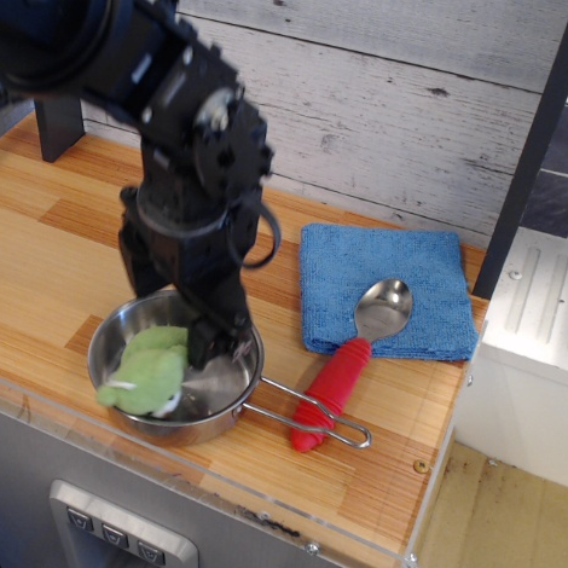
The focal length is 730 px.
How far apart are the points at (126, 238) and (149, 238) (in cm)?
3.1
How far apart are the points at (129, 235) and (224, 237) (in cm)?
6.2
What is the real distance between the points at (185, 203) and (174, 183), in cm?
1.0
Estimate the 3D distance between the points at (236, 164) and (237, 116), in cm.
2.8
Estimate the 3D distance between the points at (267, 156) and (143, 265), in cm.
12.3
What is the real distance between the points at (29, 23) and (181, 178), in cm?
11.8
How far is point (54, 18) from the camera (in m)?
0.177
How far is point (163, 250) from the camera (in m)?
0.342
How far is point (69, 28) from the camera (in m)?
0.175
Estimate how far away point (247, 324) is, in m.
0.338
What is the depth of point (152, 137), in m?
0.290
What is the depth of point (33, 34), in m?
0.173
